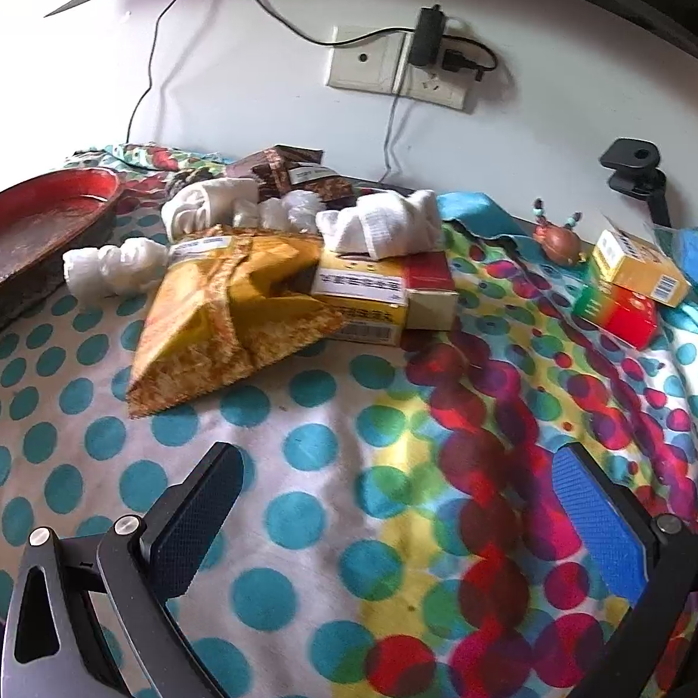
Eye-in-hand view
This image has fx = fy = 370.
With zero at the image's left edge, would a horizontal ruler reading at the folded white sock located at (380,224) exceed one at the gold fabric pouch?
Yes.

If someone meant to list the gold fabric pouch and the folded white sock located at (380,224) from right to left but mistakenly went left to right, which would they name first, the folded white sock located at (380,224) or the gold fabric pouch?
The gold fabric pouch.

